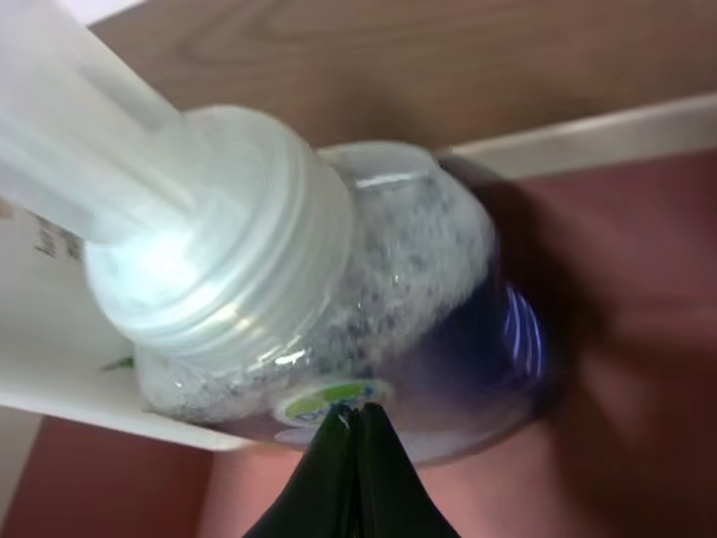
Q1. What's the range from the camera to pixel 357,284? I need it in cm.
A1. ~9.6 centimetres

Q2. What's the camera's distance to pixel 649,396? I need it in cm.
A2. ~14.1 centimetres

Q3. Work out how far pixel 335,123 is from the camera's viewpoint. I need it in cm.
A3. ~26.2 centimetres

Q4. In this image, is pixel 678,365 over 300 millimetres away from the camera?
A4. No

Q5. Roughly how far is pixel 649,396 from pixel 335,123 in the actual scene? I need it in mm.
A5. ~194 millimetres

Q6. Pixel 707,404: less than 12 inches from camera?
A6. Yes

